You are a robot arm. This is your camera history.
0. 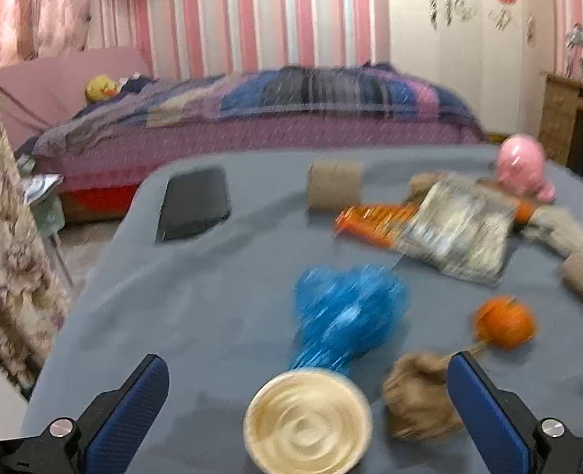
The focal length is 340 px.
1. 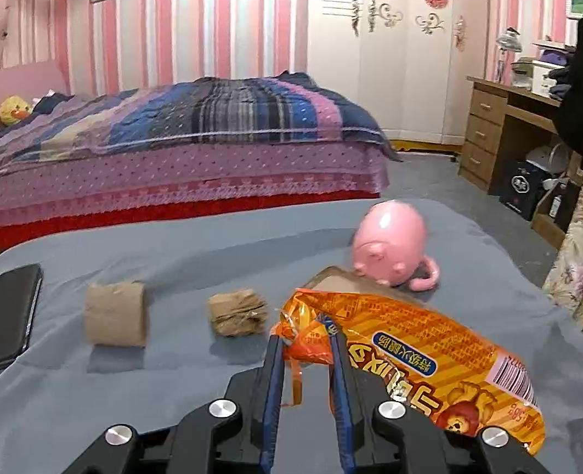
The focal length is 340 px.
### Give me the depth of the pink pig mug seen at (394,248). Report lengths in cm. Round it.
32 cm

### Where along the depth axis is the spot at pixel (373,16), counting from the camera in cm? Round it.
211 cm

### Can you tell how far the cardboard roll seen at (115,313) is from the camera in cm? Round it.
25 cm

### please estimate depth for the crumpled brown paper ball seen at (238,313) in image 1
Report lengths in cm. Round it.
27 cm

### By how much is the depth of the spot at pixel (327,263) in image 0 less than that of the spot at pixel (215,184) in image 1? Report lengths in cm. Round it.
89 cm

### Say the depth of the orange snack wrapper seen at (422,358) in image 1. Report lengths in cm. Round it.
12 cm

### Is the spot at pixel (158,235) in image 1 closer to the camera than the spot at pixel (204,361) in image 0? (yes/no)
no

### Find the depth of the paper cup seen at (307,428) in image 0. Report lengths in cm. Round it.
16 cm

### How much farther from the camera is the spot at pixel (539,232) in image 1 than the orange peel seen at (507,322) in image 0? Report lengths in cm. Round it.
133 cm

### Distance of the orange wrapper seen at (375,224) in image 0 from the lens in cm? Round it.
33 cm

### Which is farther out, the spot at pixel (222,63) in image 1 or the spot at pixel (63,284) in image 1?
the spot at pixel (222,63) in image 1

